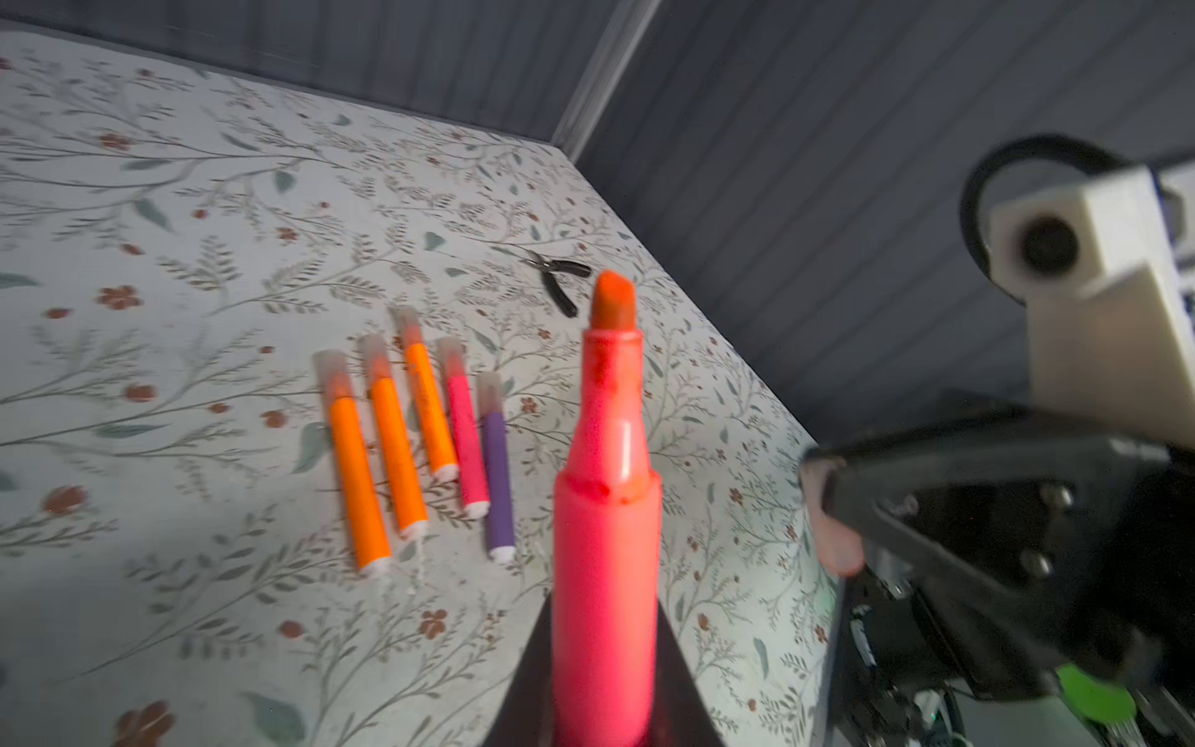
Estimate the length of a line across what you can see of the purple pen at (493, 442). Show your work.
Real size ~ 13.5 cm
Endpoints: (489, 372), (502, 563)
Size in the image = sqrt((502 - 489)**2 + (563 - 372)**2) = 191 px
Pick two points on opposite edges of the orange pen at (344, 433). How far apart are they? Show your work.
Real size ~ 14.0 cm
Endpoints: (325, 350), (378, 573)
Size in the image = sqrt((378 - 325)**2 + (573 - 350)**2) = 229 px
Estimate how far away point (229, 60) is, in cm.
40.8
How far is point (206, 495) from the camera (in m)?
0.199
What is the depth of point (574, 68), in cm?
69.5
